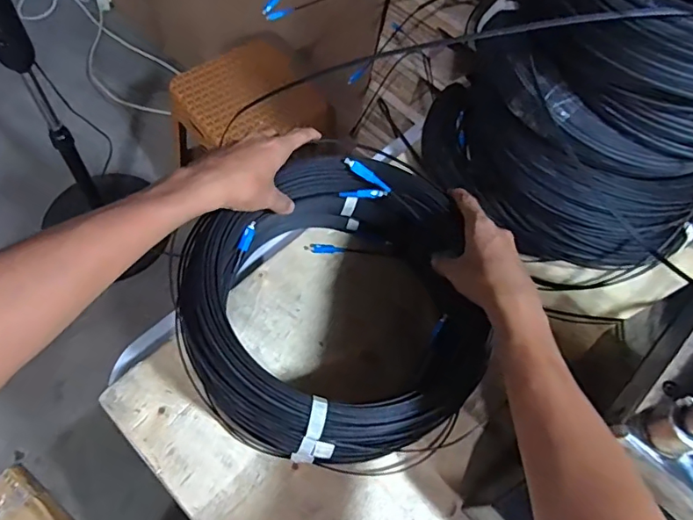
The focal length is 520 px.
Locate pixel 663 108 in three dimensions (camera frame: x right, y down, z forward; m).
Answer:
(0.297, -0.143, 0.515)

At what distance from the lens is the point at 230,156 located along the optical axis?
1.536 feet

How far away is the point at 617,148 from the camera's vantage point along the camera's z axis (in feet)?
1.831

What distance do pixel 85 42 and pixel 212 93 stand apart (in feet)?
3.504

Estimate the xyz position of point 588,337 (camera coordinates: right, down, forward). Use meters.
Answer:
(0.291, 0.094, 0.653)

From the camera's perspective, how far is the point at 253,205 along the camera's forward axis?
48.4 cm

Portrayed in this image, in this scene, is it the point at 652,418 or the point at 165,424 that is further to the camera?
the point at 165,424

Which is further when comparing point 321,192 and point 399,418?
point 321,192

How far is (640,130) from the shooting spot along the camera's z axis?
0.538m

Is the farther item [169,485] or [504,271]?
[169,485]

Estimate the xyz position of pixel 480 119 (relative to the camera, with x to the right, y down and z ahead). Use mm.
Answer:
(162, -172, 651)

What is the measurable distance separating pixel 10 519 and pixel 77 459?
2.423 feet

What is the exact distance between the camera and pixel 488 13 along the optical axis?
0.593m

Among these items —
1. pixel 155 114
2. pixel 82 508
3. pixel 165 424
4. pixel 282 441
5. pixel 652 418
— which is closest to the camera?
pixel 652 418

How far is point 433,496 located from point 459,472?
4.3 centimetres

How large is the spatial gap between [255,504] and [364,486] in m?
0.114

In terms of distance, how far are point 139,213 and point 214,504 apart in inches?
12.31

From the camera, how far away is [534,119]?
57.0 cm

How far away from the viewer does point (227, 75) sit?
120.0 centimetres

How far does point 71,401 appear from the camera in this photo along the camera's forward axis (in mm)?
1268

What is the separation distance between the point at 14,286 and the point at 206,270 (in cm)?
18.6

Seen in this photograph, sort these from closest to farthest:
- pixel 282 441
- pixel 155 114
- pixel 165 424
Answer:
pixel 282 441 < pixel 165 424 < pixel 155 114

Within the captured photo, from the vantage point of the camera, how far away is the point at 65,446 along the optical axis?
4.067 feet
